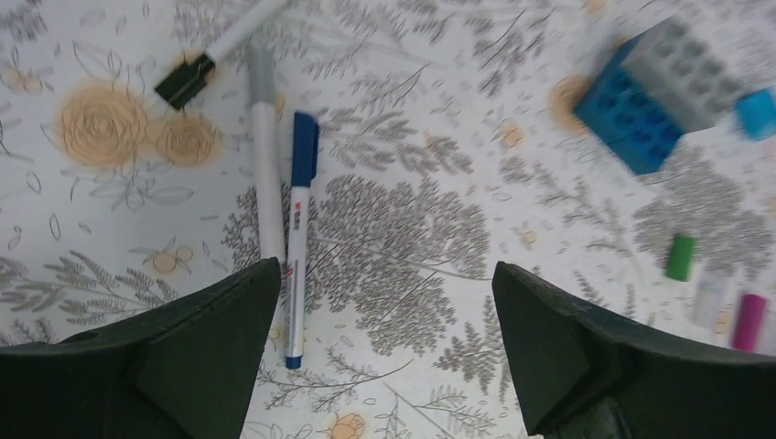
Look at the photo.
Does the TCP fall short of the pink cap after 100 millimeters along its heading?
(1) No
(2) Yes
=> 1
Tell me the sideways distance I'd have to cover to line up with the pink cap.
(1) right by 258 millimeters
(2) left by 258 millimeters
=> 1
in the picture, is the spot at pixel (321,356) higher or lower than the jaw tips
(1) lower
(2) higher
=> 1
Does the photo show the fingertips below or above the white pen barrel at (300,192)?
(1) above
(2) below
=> 2
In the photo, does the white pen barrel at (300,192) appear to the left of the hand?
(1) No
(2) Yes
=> 2
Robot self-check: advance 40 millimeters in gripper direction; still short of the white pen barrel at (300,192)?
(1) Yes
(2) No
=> 1
